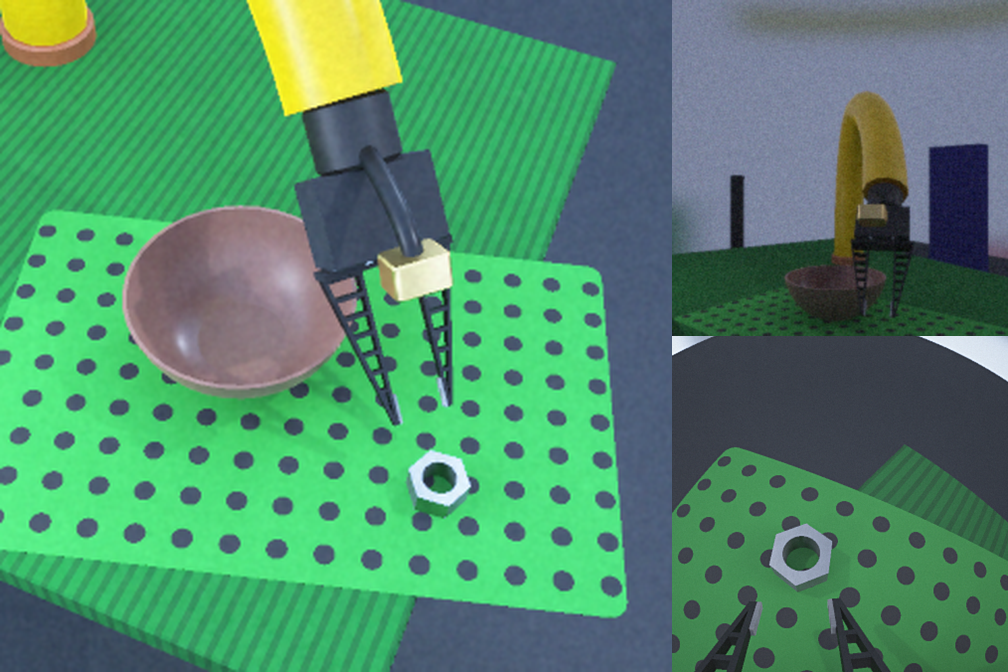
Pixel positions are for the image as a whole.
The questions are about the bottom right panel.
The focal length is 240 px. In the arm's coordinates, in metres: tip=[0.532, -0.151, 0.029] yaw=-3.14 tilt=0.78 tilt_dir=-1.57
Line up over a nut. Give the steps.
Nut: at (794, 543)
Spot straight below the gripper: (800, 614)
Gap right in the image ≈ -0.002 m
Gap up in the image ≈ 0.049 m
Image right, in the arm's axes = (cos(yaw), sin(yaw)) = (cos(-3.14), sin(-3.14)) = (-1.000, -0.002)
Image up, in the arm's axes = (-sin(yaw), cos(yaw)) = (0.002, -1.000)
Move = gap right * image right + gap up * image up = -0.002 * (-1.000, -0.002) + 0.049 * (0.002, -1.000) = (0.002, -0.049) m
New position = tip + move = (0.532, -0.151) + (0.002, -0.049) = (0.534, -0.200) m
Distance to move = sqrt(0.002^2 + (-0.049)^2) = 0.049 m
Lined up to begin with (within 0.02 m)? 0.049 >= 0.02, so no
